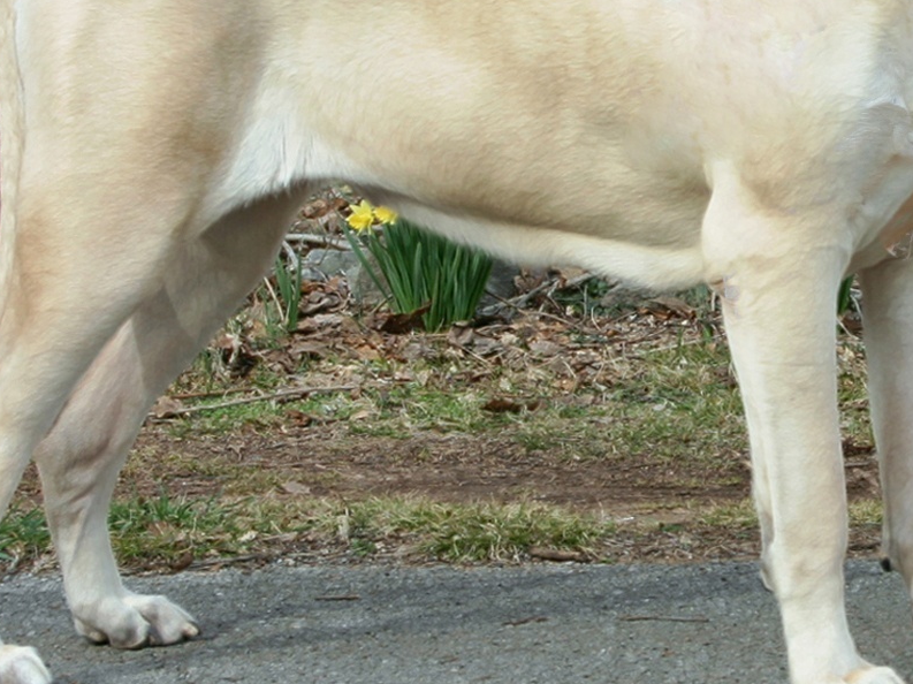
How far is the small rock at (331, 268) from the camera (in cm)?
671.9
